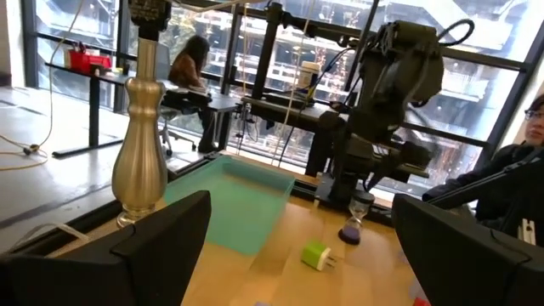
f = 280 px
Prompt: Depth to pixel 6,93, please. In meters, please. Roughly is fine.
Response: 3.8

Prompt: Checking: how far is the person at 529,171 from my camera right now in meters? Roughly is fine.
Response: 0.5

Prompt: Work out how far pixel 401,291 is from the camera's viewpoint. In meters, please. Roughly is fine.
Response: 0.4

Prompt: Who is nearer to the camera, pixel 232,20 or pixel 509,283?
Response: pixel 509,283

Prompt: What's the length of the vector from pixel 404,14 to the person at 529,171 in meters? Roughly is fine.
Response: 3.0

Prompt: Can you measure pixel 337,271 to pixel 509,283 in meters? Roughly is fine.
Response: 0.4

